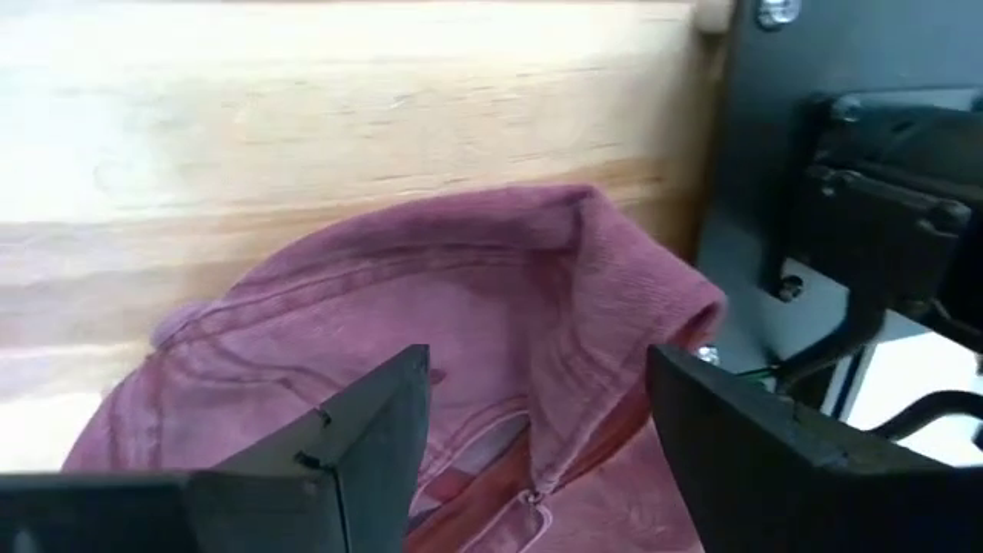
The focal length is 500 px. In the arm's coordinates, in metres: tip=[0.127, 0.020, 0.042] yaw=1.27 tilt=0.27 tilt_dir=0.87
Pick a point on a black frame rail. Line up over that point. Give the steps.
Black frame rail: pixel (764, 131)
Spot straight below the gripper: (503, 281)
Error right in the picture: about 0.077 m
Error up in the picture: about 0.040 m
Picture right, in the arm's axes = (cos(yaw), sin(yaw)) = (cos(1.27), sin(1.27)) = (0.296, 0.955)
Picture up, in the arm's axes = (-sin(yaw), cos(yaw)) = (-0.955, 0.296)
Move = error right * picture right + error up * picture up = 0.077 * (0.296, 0.955) + 0.040 * (-0.955, 0.296) = (-0.015, 0.085) m
Target = tip + move = (0.127, 0.020) + (-0.015, 0.085) = (0.112, 0.105) m
Distance to move = sqrt((-0.015)^2 + 0.085^2) = 0.086 m
Lined up before moving (within 0.02 m)? 0.086 >= 0.02, so no
